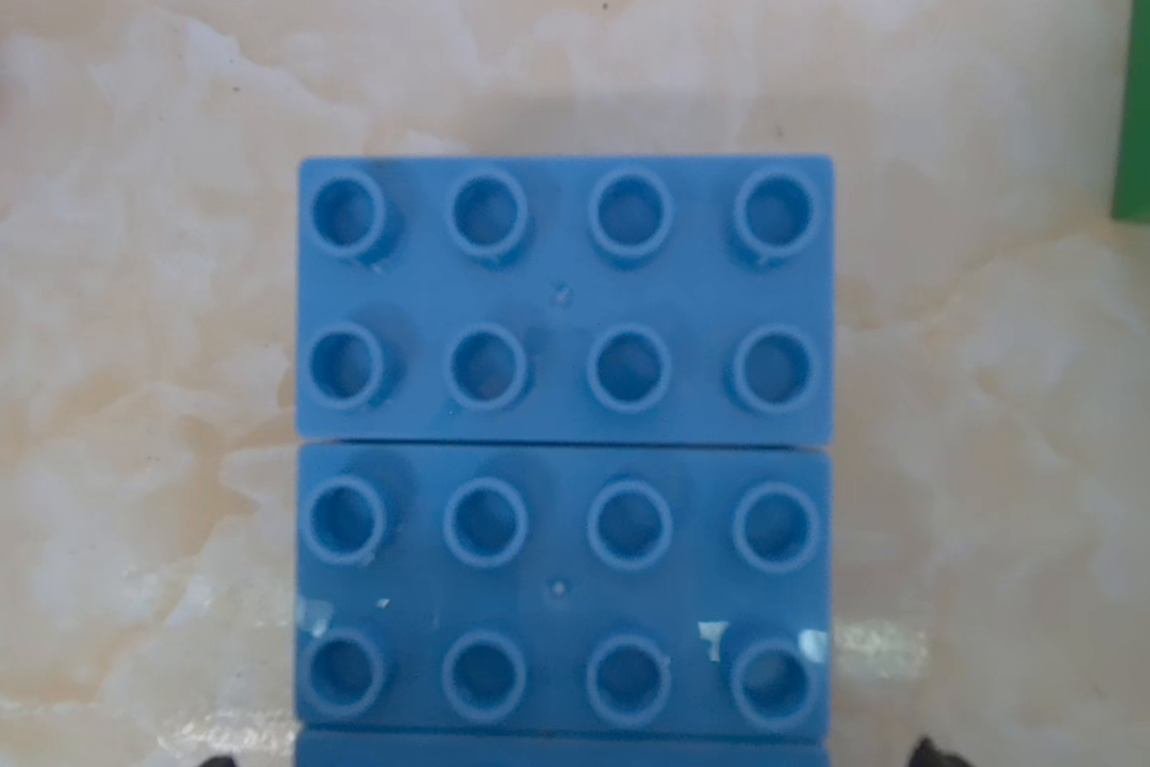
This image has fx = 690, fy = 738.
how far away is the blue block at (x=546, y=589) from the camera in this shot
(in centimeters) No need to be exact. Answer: 8 cm.
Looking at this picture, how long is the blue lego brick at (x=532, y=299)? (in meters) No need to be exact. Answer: 0.06 m.
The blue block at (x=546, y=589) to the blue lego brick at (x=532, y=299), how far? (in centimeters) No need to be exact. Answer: 3 cm.
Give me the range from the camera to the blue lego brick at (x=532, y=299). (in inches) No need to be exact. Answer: 3 in.
